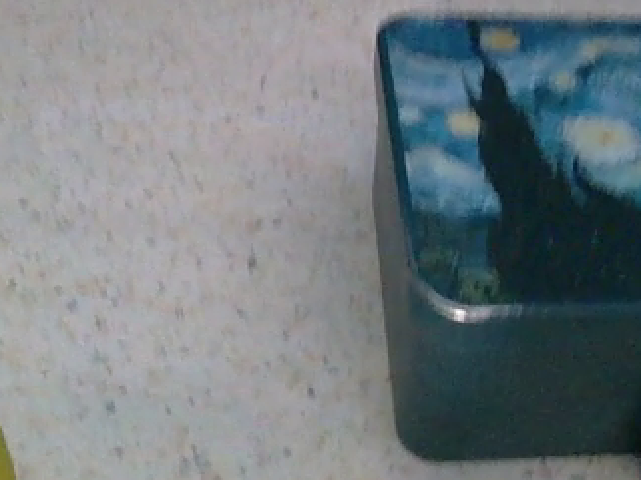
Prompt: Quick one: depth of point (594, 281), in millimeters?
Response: Point (594, 281) sits about 181 mm away.

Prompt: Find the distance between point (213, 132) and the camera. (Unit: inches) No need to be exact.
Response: Somewhere near 13 in.

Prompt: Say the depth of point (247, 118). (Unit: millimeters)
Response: The depth is 341 mm.

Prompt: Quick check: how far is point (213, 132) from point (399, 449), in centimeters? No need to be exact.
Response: About 16 cm apart.

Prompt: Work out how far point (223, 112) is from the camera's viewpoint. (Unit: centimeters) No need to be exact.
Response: Roughly 34 cm.

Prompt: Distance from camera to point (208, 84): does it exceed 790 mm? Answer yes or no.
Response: no

